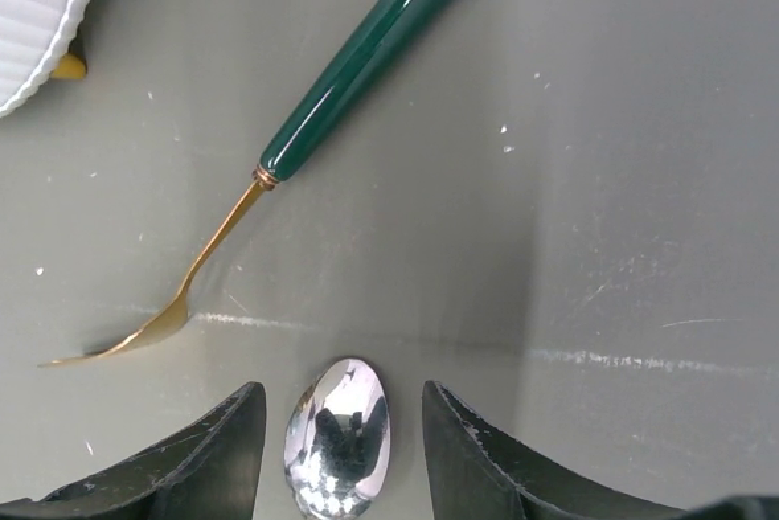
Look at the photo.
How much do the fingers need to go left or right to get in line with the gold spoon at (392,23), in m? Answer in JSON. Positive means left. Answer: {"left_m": -0.013}
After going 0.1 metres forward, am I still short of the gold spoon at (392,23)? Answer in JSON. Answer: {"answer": false}
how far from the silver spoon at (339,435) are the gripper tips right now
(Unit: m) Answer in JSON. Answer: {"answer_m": 0.023}
